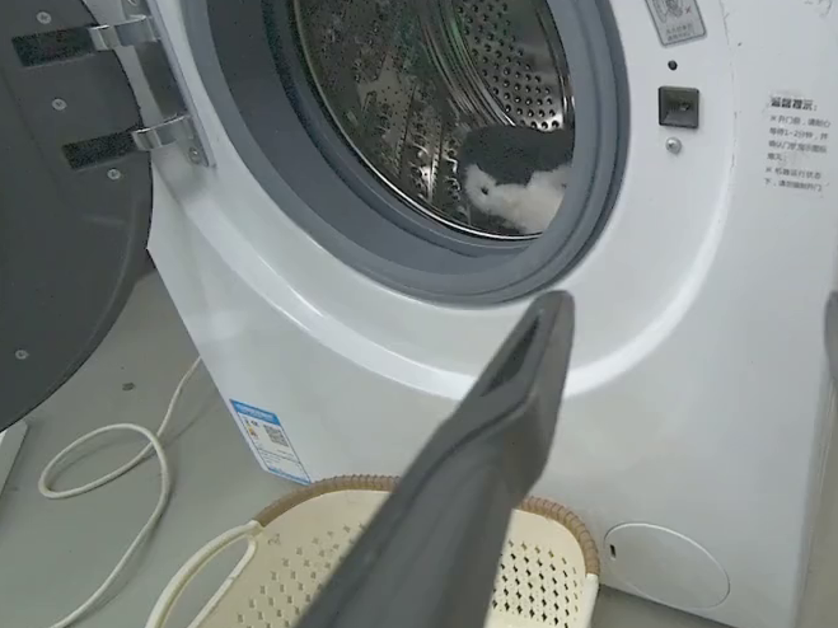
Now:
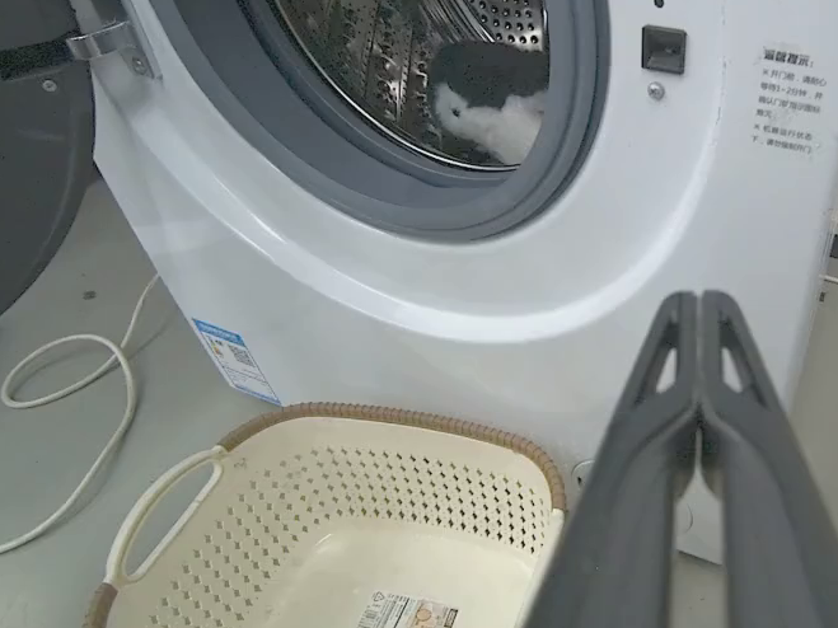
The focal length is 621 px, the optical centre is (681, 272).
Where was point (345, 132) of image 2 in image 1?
[382, 211]
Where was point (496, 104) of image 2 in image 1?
[522, 181]
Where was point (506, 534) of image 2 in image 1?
[538, 611]
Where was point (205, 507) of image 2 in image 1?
[237, 585]
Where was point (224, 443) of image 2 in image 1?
[259, 518]
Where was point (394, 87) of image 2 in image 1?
[426, 172]
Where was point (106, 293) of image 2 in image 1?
[144, 384]
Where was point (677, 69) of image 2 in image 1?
[691, 124]
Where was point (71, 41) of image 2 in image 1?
[136, 133]
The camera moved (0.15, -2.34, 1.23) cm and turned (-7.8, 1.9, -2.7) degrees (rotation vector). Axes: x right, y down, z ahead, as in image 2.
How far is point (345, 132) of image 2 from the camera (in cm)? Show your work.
Same point in image 1: (382, 211)
Lens distortion: small
Corrected for the turn = (382, 211) rotated by (7.8, -1.9, 2.7) degrees = (354, 107)
Parallax in y = 107 − 132 = -25 px
Pixels from centre = 107 − 272 = -165 px
Depth = (focal length × move down − pixels from centre × move ahead) ÷ parallax = (621 × (-2.34) − (-165) × 1.23) ÷ (-25) = (-1453.14 − (-202.95)) ÷ (-25) = -1250.19 ÷ (-25) = 50.0 cm
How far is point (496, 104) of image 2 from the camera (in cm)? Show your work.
Same point in image 1: (522, 181)
Lens distortion: small
Corrected for the turn = (522, 181) rotated by (7.8, -1.9, 2.7) degrees = (501, 83)
Parallax in y = 83 − 104 = -21 px
Pixels from centre = 83 − 272 = -189 px
Depth = (focal length × move down − pixels from centre × move ahead) ÷ parallax = (621 × (-2.34) − (-189) × 1.23) ÷ (-21) = (-1453.14 − (-232.47)) ÷ (-21) = -1220.67 ÷ (-21) = 58.1 cm
